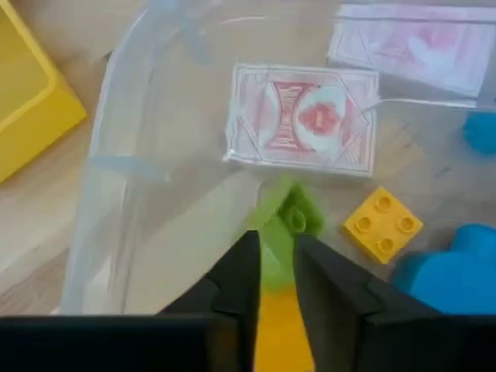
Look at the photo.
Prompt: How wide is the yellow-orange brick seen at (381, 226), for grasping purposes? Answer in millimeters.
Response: Looks like 32 millimeters.

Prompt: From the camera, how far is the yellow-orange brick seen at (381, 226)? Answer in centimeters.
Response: 18.9 centimeters, roughly.

